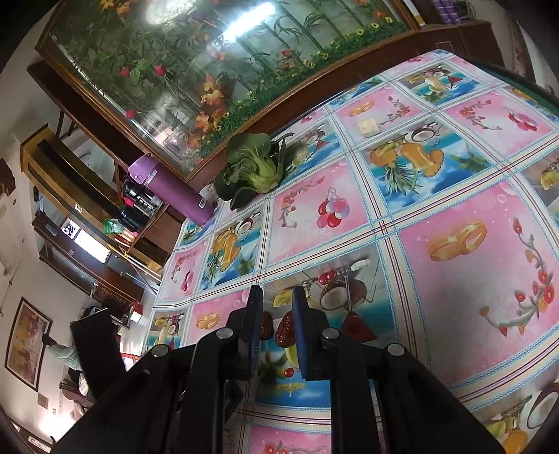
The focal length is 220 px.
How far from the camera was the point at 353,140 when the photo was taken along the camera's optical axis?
284 millimetres

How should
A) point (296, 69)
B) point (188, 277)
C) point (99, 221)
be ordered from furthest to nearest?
point (99, 221)
point (296, 69)
point (188, 277)

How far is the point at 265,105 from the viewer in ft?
3.44

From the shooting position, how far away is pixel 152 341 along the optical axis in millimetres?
318

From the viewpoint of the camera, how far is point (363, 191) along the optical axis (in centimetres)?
21.4

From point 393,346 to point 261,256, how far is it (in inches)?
8.28

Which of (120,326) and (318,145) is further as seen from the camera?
(120,326)

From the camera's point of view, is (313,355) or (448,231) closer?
(313,355)

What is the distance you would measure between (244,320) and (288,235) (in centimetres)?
17.4

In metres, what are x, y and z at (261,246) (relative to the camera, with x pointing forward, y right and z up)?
(0.281, -0.020, -0.013)

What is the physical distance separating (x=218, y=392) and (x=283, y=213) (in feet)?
0.82

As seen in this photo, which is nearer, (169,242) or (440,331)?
(440,331)

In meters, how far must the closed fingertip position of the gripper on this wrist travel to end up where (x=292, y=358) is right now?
0.07

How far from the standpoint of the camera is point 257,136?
1.091 feet

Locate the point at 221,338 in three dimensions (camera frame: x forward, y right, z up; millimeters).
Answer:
(75, -21, -40)

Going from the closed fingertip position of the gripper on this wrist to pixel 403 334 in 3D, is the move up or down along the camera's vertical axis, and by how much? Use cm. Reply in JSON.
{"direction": "down", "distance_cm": 2.9}

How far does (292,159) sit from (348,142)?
116mm

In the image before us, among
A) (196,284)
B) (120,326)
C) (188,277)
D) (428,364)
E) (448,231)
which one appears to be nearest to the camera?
(428,364)

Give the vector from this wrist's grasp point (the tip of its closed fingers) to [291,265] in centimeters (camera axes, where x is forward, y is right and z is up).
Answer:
(9.4, 1.4, 0.6)

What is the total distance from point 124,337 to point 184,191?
12.514 feet

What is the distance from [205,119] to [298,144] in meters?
0.98

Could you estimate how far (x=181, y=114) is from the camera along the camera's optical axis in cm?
107.7

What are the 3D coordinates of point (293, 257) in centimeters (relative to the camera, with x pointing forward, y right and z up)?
(22.9, 1.7, -2.3)

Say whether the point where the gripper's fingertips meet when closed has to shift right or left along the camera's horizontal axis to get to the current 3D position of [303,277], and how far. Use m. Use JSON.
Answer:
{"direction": "right", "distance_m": 0.024}

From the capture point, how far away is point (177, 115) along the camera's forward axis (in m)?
1.08

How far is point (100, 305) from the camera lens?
10.289ft

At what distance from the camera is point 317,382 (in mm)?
132
